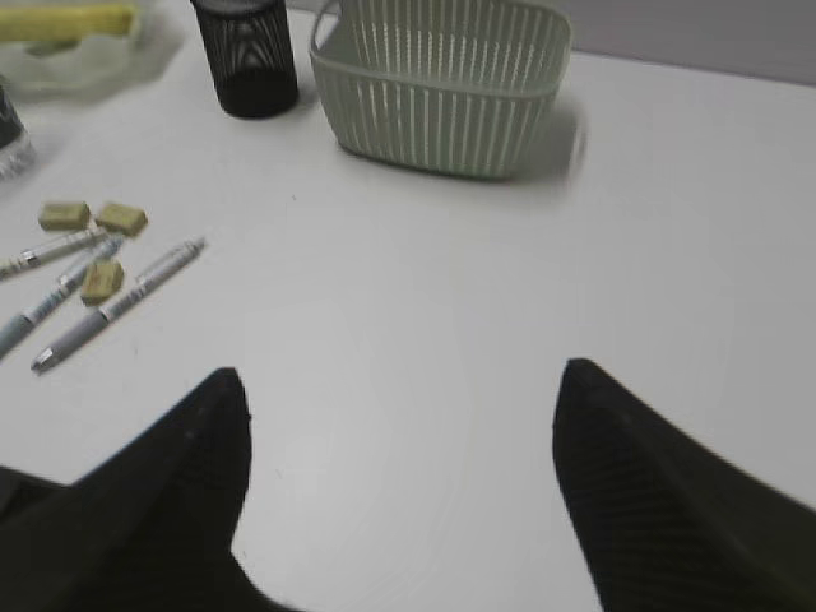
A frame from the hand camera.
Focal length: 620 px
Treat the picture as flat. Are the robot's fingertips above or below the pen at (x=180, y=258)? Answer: Below
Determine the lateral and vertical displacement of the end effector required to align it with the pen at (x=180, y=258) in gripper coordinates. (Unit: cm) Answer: 16.1 centimeters to the left, then 10.4 centimeters down
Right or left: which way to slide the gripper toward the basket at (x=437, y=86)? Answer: Right
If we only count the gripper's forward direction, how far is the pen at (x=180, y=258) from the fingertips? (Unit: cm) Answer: 33.9 centimeters
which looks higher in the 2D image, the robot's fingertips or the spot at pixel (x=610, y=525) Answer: The robot's fingertips
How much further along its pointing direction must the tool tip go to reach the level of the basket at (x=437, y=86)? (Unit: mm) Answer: 379 millimeters
